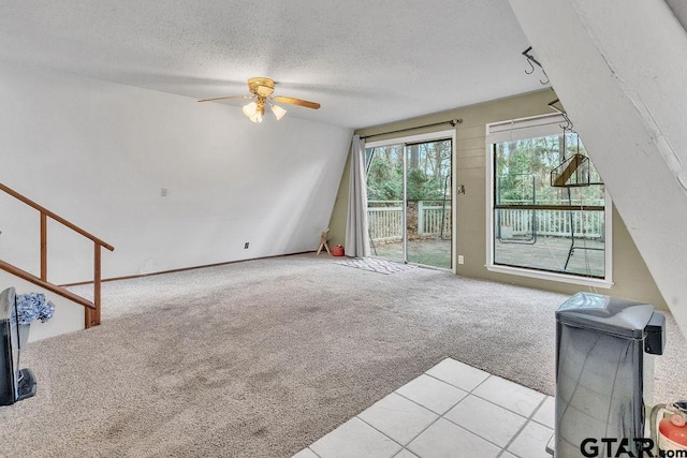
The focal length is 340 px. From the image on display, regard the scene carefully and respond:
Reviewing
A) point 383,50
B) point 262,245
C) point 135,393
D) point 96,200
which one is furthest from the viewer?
point 262,245

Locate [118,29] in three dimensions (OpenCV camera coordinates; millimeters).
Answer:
(-1674, -1486, 2549)

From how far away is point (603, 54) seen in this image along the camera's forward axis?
61 cm

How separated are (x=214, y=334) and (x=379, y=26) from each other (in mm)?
2801

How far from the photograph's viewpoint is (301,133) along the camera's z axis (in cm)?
542

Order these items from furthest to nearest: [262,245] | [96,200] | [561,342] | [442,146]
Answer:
[262,245] > [442,146] > [96,200] > [561,342]

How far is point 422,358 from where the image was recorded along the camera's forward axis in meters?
2.46

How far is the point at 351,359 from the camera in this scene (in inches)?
96.4

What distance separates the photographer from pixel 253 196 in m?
5.68

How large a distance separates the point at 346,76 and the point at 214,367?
115 inches

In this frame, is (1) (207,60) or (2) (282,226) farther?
(2) (282,226)

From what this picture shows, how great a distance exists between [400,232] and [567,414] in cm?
506

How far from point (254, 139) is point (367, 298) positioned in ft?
9.38

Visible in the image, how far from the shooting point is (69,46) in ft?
9.21

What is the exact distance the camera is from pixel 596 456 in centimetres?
131

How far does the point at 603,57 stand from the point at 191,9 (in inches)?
100.0

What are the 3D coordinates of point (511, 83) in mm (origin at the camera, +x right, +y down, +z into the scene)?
(1853, -1610, 3775)

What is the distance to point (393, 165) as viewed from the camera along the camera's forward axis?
6164mm

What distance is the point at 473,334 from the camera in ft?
9.48

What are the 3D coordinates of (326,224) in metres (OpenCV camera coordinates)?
(-0.35, -0.09, 7.14)

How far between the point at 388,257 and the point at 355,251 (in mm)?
631

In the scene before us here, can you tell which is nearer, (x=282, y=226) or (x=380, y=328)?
(x=380, y=328)

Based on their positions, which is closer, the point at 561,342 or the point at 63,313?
the point at 561,342
